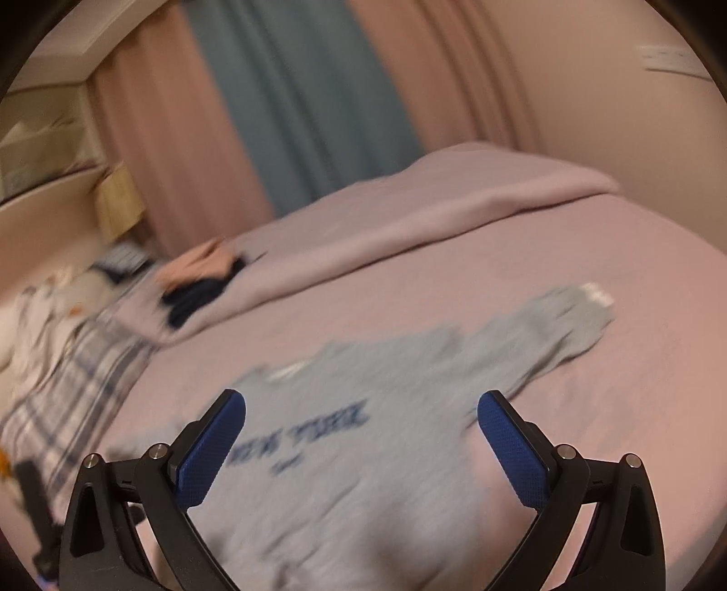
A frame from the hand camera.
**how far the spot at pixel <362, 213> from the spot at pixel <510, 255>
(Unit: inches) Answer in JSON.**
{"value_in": 20.7}

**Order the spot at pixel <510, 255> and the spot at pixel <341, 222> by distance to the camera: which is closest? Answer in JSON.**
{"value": "spot at pixel <510, 255>"}

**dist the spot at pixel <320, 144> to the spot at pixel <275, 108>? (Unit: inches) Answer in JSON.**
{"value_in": 12.4}

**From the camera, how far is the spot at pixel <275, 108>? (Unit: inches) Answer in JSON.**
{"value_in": 42.2}

